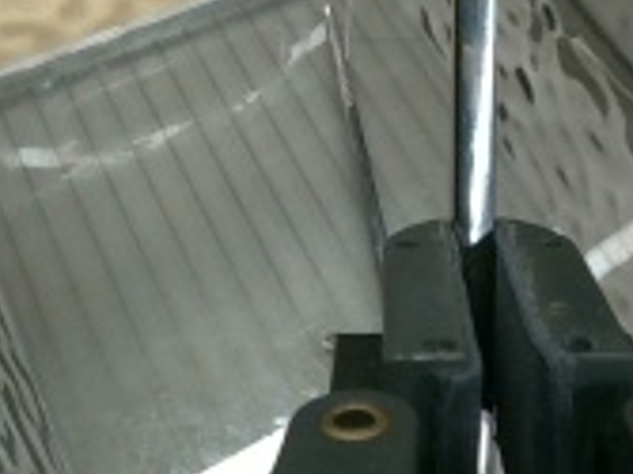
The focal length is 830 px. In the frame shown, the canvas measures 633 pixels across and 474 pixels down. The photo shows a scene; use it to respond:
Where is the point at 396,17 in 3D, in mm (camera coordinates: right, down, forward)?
(27, -74, 274)

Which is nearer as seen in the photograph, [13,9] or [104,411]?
[104,411]

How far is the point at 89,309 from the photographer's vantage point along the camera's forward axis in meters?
0.233

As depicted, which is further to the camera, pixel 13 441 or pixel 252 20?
pixel 252 20

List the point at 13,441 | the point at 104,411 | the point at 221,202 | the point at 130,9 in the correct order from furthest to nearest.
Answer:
the point at 130,9 → the point at 221,202 → the point at 104,411 → the point at 13,441

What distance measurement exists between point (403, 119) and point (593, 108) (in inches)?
2.97

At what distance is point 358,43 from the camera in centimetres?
26.9

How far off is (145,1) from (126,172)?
0.195ft

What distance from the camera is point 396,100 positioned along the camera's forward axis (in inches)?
10.21

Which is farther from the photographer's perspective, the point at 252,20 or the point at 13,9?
the point at 252,20

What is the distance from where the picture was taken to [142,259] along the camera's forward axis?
23.9 cm

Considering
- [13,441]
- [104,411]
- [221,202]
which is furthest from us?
[221,202]

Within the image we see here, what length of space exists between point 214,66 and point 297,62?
26 millimetres

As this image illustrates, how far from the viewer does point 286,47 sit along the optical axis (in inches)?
10.61

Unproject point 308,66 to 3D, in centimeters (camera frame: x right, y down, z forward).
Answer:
(-0.2, -5.5, 26.6)

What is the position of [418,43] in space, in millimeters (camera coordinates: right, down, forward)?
(34, -64, 269)

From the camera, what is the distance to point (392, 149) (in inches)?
9.91

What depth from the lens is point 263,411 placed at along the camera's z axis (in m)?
0.219

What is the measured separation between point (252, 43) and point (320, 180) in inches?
2.18

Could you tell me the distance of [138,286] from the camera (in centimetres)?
23.5

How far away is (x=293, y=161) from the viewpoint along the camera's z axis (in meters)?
0.251

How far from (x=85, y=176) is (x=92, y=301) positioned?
4.0cm

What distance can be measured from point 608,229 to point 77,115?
6.35 inches
